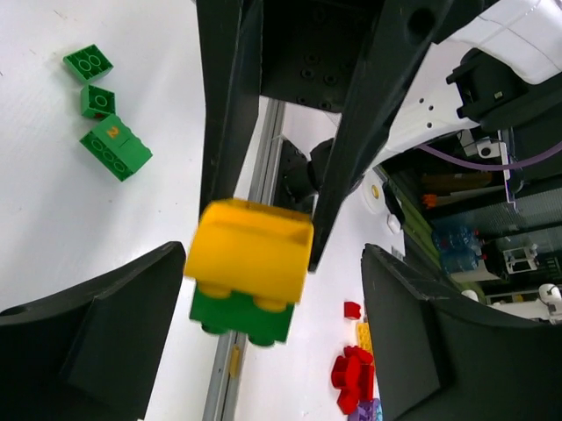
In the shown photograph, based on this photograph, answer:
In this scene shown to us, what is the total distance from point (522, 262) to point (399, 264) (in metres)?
5.559

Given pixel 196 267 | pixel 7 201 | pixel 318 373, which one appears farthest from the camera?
pixel 318 373

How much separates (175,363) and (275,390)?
6.96 inches

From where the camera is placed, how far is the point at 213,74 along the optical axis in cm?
10.5

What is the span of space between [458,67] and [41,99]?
471 millimetres

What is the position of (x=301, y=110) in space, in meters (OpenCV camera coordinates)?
(0.047, -0.238, 0.792)

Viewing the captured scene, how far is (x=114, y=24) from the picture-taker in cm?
46.1

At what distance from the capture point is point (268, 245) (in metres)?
0.094

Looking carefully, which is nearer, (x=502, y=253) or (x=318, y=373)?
(x=318, y=373)

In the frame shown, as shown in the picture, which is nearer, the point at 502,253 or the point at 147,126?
the point at 147,126

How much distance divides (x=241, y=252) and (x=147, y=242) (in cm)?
35.4

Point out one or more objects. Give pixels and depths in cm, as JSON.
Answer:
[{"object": "green brick", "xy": [241, 317], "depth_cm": 9.7}]

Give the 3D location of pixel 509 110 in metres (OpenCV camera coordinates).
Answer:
(0.254, -0.114, 0.379)

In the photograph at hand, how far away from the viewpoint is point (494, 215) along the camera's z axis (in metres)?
4.127

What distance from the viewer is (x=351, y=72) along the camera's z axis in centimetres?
14.0

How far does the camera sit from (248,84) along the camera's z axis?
12.3 cm

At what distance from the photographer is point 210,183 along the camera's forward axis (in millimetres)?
111

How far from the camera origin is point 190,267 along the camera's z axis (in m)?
0.091
